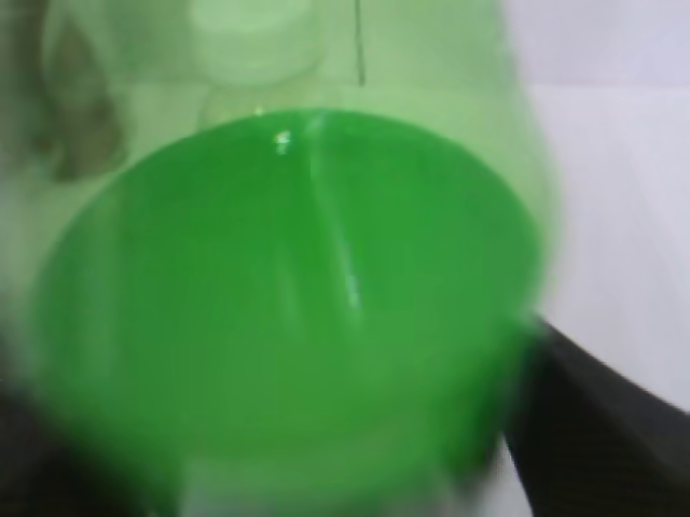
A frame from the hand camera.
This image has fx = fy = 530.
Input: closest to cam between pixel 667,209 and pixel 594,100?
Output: pixel 667,209
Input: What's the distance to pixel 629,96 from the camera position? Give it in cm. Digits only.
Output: 33.3
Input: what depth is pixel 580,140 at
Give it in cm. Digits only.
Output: 30.2
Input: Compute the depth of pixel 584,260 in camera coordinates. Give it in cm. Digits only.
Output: 23.4
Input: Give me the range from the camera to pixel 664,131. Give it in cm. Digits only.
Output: 30.0
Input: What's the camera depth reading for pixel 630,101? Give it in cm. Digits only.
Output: 32.7
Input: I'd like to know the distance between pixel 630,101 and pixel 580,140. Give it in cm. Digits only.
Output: 5.6
